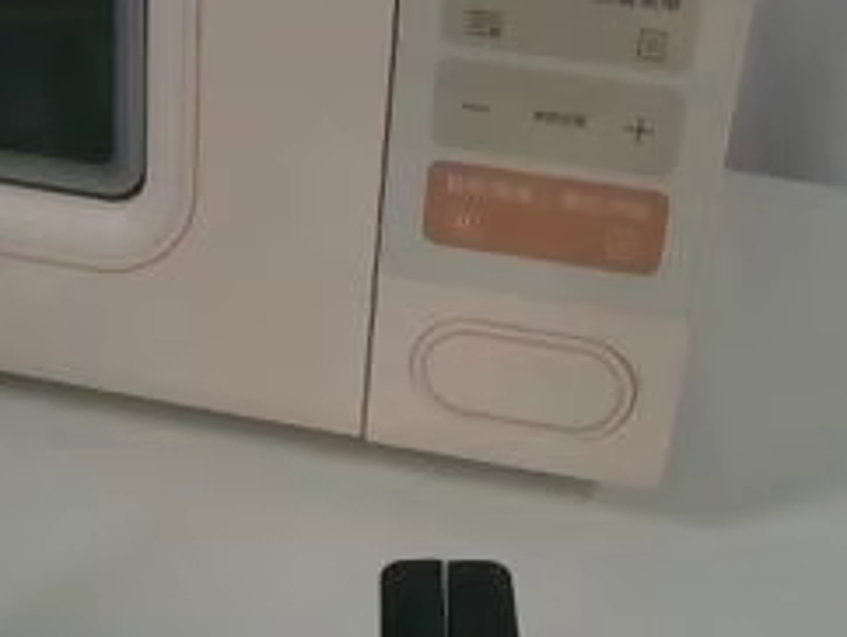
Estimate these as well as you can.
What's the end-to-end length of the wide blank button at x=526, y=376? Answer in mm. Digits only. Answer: 59
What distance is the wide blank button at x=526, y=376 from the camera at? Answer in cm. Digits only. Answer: 35.7
